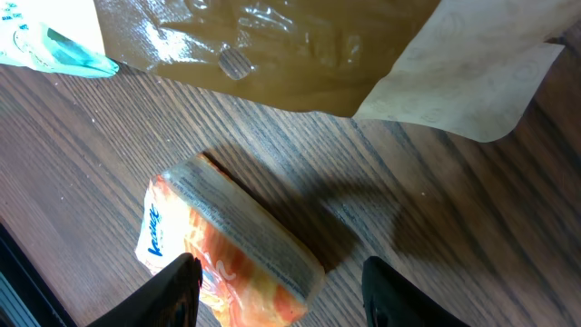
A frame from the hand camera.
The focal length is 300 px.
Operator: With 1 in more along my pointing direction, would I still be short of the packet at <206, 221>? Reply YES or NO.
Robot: NO
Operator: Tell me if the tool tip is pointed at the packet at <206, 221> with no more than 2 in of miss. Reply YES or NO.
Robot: YES
